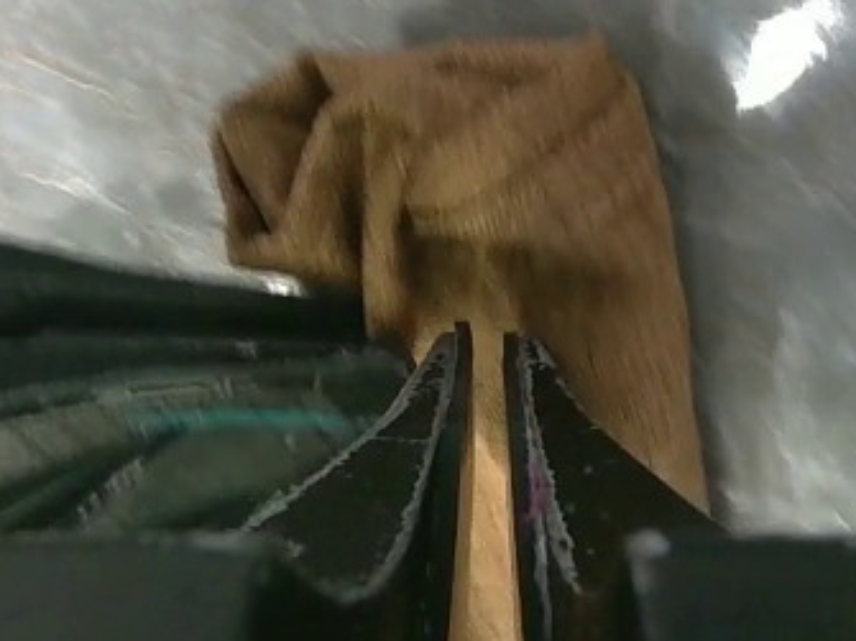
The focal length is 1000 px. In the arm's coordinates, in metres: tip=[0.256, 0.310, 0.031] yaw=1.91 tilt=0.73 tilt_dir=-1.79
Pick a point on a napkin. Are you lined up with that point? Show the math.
Napkin: pixel (481, 180)
Going straight down, the gripper lands at: (488, 356)
Error right in the image ≈ -0.002 m
Error up in the image ≈ 0.028 m
Image right, in the arm's axes = (cos(yaw), sin(yaw)) = (cos(1.91), sin(1.91)) = (-0.333, 0.943)
Image up, in the arm's axes = (-sin(yaw), cos(yaw)) = (-0.943, -0.333)
Move = error right × image right + error up × image up = -0.002 × (-0.333, 0.943) + 0.028 × (-0.943, -0.333) = (-0.026, -0.011) m
Target = tip + move = (0.256, 0.310) + (-0.026, -0.011) = (0.230, 0.299) m
Distance to move = √((-0.026)² + (-0.011)²) = 0.028 m
Lined up (within 0.02 m)? 0.028 ≥ 0.02, so no
